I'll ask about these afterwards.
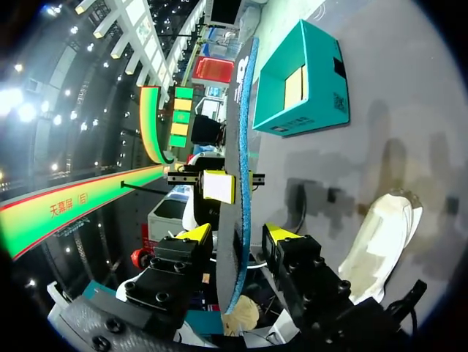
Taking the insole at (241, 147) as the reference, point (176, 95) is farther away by 6.83m.
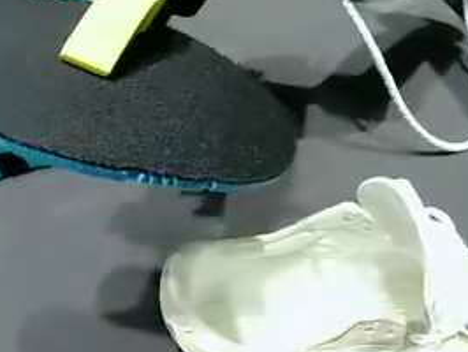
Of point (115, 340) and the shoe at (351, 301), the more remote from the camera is point (115, 340).
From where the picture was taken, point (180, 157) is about 0.12m away.
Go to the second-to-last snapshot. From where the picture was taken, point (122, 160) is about 5.81m away.
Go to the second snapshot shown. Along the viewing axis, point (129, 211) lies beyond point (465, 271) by 0.21m.
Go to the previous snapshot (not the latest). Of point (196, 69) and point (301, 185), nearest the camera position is point (301, 185).
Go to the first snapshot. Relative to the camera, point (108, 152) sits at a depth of 4.80m.
